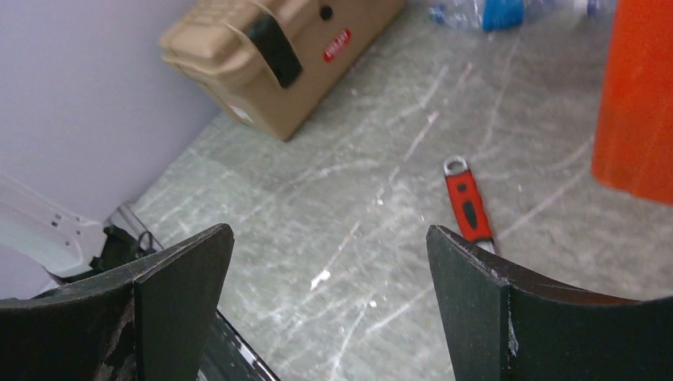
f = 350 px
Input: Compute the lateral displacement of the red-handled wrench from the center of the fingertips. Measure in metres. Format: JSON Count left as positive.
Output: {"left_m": -0.155}
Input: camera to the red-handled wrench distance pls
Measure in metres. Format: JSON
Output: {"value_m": 0.436}
